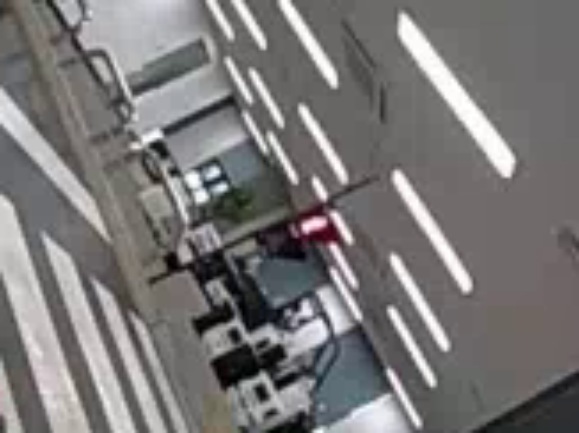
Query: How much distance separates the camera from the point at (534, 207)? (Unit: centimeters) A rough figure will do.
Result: 472
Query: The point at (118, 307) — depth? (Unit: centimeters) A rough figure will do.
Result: 608
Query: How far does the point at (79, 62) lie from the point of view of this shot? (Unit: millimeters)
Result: 8192
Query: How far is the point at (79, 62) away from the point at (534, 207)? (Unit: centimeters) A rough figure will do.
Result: 536
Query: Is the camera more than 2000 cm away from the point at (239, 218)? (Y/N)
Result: N
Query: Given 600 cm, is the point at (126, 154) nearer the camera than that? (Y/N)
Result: N
